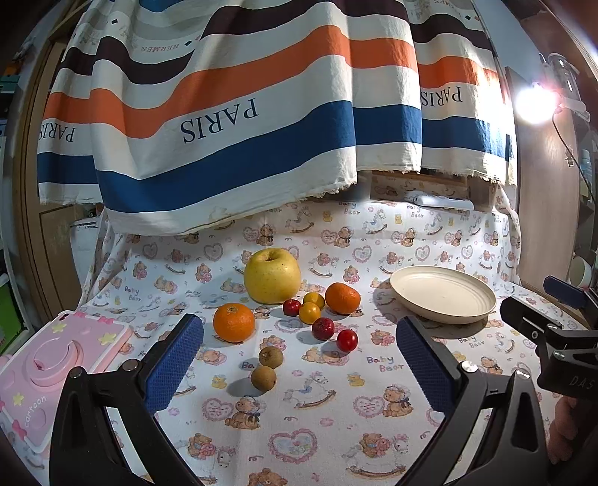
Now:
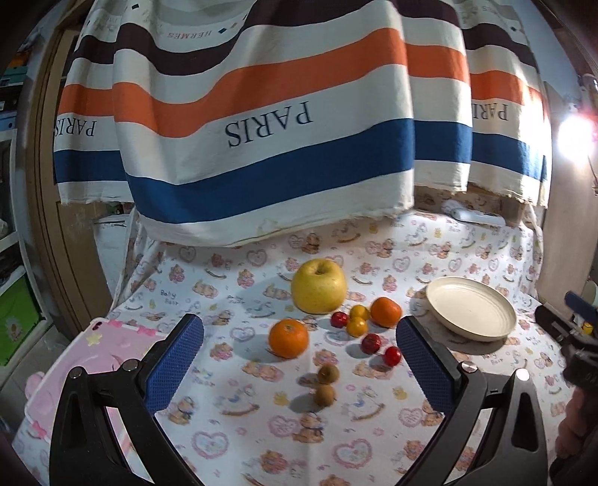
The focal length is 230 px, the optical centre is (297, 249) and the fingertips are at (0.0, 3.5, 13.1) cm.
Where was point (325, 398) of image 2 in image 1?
[262, 379]
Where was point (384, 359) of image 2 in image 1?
[338, 345]
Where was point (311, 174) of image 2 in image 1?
[257, 162]
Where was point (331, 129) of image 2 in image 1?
[275, 120]
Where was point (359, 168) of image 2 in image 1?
[301, 151]
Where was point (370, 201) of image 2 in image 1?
[312, 180]
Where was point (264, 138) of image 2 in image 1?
[215, 133]
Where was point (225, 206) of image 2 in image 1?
[181, 196]
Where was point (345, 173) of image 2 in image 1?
[288, 158]
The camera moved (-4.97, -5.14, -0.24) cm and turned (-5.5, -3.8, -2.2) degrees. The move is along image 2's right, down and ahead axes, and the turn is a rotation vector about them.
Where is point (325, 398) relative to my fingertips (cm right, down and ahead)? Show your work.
Match in image 1: (262, 379)
Lens distortion: too large to triangulate
Depth by eye ≈ 18.9 cm
Right of the camera ≈ 2.7 cm
Down from the camera ≈ 14.5 cm
Offset = (right, down, depth) − fingertips = (2.7, 14.5, 18.9) − (0.0, 3.5, 13.1) = (2.7, 11.0, 5.8) cm
Would closing now pinch that exact spot? no
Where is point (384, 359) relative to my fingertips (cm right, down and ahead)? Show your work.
Match in image 1: (338, 345)
Lens distortion: too large to triangulate
Depth by eye ≈ 24.5 cm
Right of the camera ≈ 10.6 cm
Down from the camera ≈ 13.5 cm
Offset = (right, down, depth) − fingertips = (10.6, 13.5, 24.5) − (0.0, 3.5, 13.1) = (10.6, 10.0, 11.4) cm
Would closing now pinch that exact spot? no
